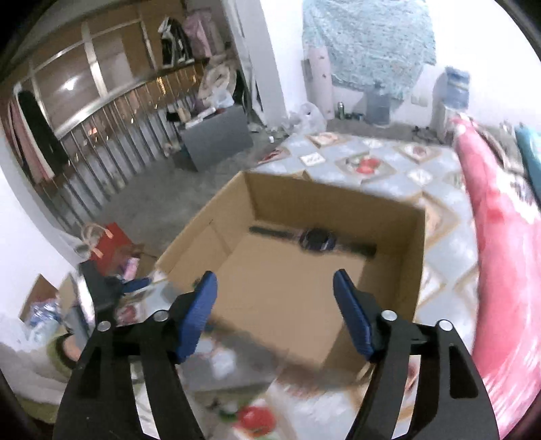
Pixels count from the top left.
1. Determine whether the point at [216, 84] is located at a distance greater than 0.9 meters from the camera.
yes
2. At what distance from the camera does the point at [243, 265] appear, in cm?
Roughly 35.0 centimeters.
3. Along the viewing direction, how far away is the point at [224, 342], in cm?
I'd estimate 25.4 centimeters.
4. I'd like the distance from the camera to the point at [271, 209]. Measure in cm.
39.1 centimeters from the camera.
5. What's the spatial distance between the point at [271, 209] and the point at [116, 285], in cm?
~29.6 centimeters
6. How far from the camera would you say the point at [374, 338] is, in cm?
I'd say 6.4 centimeters.
